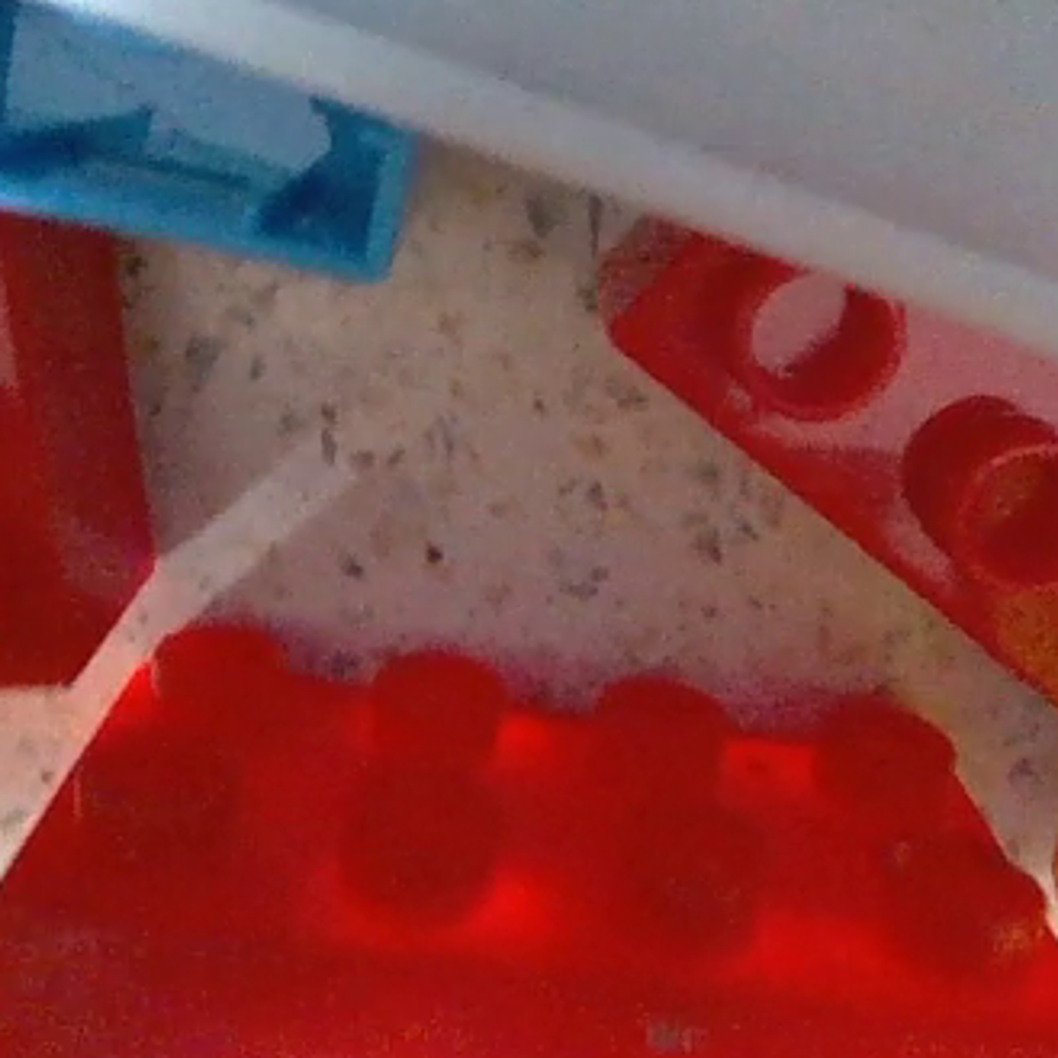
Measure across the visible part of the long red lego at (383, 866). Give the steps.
Physical size: about 6.1 cm
Endpoints: (14, 866), (1011, 866)
Size in the image = 1011 - 14 = 997 px
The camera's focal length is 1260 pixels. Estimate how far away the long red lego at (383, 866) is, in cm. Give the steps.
Depth = focal length * physical size / size in the image = 1260 * 6.1 / 997 = 7.7 cm
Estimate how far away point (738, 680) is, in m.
0.097
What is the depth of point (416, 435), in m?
0.094
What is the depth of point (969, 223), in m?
0.053
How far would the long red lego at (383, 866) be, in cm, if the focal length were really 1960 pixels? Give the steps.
Depth = focal length * physical size / size in the image = 1960 * 6.1 / 997 = 12.0 cm
